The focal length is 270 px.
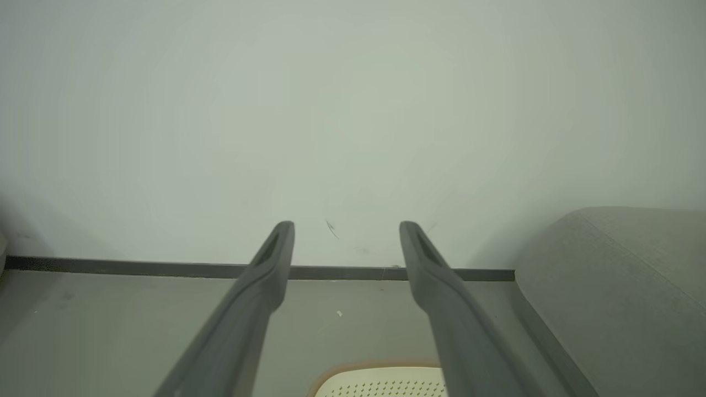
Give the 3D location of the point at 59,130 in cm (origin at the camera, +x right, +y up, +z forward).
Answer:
(-56.1, 11.7, 48.4)

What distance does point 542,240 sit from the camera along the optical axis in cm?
58.5

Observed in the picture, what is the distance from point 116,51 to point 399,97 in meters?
0.491

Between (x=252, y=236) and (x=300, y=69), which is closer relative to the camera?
(x=300, y=69)

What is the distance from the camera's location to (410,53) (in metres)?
0.463

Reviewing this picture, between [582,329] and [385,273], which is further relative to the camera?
[385,273]

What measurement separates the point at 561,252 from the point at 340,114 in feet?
1.717

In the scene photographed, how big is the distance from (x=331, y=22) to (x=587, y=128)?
0.571 metres

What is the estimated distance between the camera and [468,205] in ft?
2.117

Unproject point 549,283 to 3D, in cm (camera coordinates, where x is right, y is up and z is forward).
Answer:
(40.9, -19.1, 54.4)

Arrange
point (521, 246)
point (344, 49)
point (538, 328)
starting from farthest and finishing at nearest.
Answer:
point (521, 246) > point (538, 328) > point (344, 49)

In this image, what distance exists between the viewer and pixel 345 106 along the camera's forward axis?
50.3 cm

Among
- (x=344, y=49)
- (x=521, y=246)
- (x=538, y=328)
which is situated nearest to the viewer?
(x=344, y=49)

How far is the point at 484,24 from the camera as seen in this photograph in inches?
17.56

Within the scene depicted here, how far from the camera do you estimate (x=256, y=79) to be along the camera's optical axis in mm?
468

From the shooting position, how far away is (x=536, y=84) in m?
0.504

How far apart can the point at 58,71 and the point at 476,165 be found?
811 mm

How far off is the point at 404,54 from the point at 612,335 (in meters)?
0.580

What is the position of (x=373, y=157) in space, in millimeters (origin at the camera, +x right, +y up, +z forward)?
(45, 71, 562)

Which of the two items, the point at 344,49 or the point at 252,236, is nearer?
the point at 344,49

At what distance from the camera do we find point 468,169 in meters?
0.592

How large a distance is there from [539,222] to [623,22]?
0.454m

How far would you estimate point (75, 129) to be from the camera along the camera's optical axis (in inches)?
19.18
